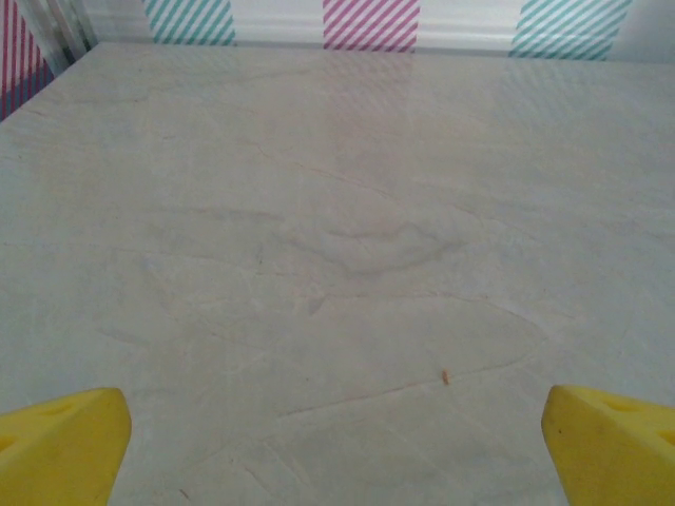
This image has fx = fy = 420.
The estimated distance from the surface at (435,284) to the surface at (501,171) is 10.4 centimeters.
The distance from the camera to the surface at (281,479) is 14.3 centimeters.
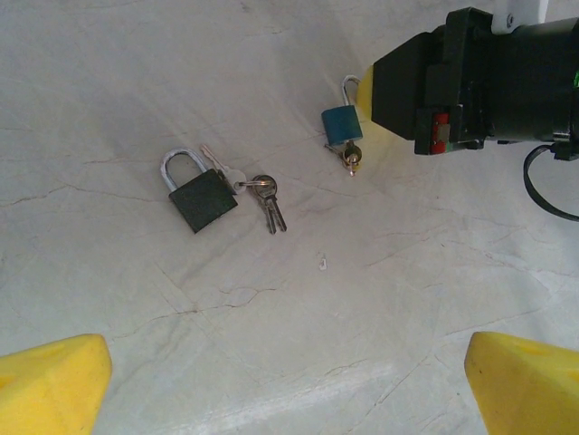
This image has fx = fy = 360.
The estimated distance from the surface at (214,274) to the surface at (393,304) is 12.9 centimeters.
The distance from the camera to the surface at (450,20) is 16.4 centimeters.
